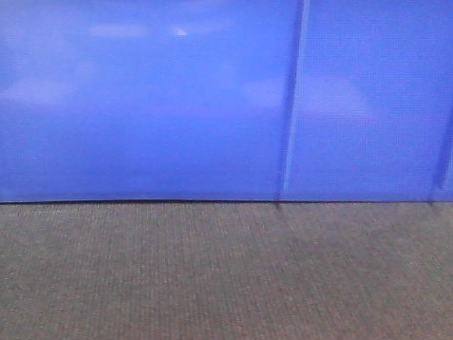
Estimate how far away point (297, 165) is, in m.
0.306
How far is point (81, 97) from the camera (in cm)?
28.4
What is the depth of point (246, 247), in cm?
28.0
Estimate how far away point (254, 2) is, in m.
0.262
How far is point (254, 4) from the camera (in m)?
0.262
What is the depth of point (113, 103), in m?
0.286
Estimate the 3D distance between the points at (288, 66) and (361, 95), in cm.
5.1
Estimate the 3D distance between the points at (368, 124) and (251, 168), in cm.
7.8
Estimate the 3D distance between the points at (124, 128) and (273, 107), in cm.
9.4
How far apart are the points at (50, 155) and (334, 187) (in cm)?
19.0
